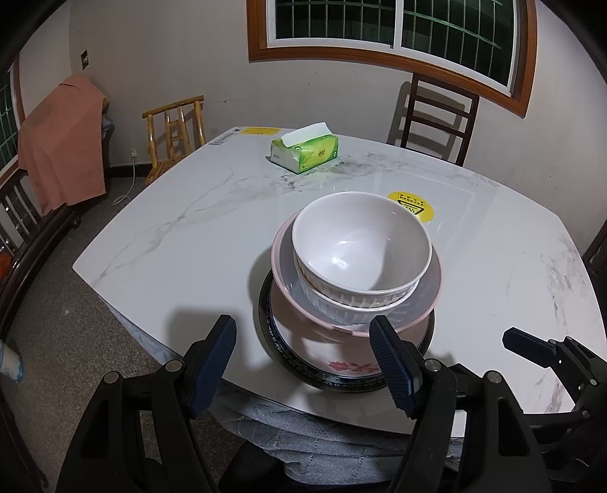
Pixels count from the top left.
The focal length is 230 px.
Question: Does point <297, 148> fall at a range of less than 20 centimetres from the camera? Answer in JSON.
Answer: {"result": false}

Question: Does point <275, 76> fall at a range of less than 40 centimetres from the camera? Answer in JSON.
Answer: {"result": false}

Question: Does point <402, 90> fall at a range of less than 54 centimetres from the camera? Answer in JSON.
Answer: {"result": false}

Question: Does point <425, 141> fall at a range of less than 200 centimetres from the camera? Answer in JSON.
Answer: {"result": true}

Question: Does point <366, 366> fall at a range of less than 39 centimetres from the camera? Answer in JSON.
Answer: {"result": true}

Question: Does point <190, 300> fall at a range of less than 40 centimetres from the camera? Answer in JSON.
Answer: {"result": true}

